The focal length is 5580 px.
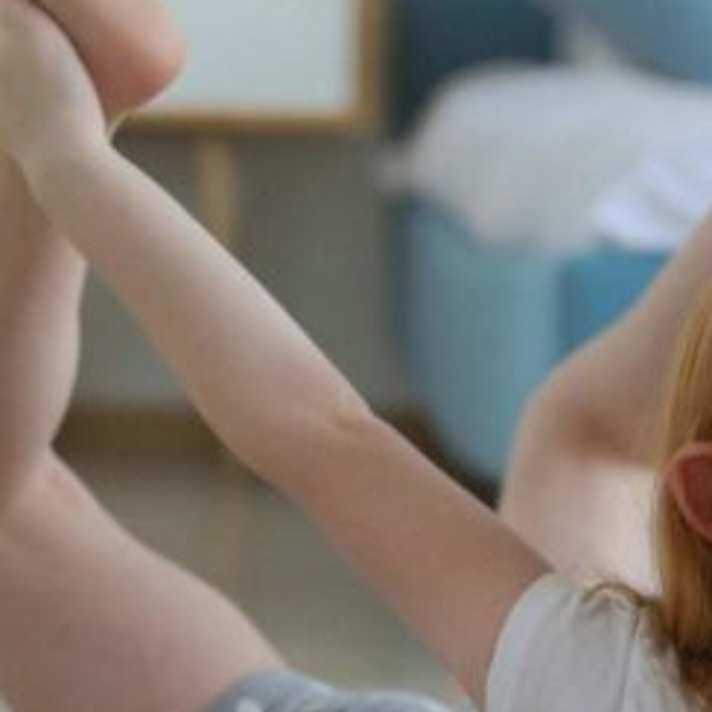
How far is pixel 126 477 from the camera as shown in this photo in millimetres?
7565

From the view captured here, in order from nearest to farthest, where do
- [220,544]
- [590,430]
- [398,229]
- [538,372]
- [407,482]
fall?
[407,482], [590,430], [538,372], [220,544], [398,229]

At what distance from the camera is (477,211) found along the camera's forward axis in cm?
622

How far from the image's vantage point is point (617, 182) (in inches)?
214

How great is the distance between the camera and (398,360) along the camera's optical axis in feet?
26.4

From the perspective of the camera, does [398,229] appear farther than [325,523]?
Yes

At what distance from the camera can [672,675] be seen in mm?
2451

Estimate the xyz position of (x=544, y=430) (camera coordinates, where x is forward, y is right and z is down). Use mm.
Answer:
(3116, 105, 42)

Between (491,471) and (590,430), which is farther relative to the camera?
(491,471)

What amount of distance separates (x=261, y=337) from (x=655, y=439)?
0.56 meters

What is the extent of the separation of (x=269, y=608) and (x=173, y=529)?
0.97m

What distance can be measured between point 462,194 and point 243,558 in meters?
0.50

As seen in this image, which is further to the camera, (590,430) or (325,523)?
(590,430)

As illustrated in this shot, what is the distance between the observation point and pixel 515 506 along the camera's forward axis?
10.2ft

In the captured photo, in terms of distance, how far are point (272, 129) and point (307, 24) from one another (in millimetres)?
308

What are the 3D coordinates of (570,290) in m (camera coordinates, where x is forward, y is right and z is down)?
(5.37, 0.21, -0.06)

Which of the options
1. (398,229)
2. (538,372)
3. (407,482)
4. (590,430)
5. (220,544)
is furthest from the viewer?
(398,229)

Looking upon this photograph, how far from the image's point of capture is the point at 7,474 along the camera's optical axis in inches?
115

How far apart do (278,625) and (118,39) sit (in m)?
2.84

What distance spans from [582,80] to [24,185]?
425 centimetres

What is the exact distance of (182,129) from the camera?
7835mm

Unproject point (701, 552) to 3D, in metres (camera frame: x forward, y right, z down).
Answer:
(2.49, 0.15, 0.09)

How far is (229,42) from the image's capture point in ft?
24.4
